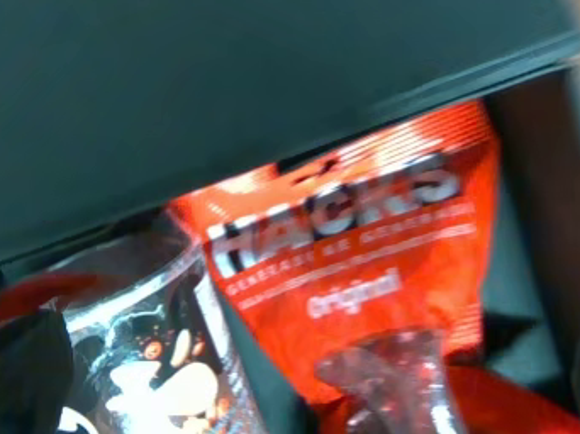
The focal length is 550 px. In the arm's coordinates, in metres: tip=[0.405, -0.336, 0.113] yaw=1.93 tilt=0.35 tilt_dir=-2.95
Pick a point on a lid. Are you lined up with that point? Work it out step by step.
Lid: pixel (89, 21)
Where the gripper would land: (298, 210)
Gap right in the picture ≈ -0.053 m
Gap up in the picture ≈ 0.058 m
Picture right, in the arm's axes = (cos(yaw), sin(yaw)) = (cos(1.93), sin(1.93)) = (-0.352, 0.936)
Picture up, in the arm's axes = (-sin(yaw), cos(yaw)) = (-0.936, -0.352)
Move = gap right × picture right + gap up × picture up = -0.053 × (-0.352, 0.936) + 0.058 × (-0.936, -0.352) = (-0.036, -0.070) m
Goal = tip + move = (0.405, -0.336) + (-0.036, -0.070) = (0.369, -0.406) m
Length of the move = √((-0.036)² + (-0.070)²) = 0.079 m
Lined up (within 0.02 m)? 0.079 ≥ 0.02, so no
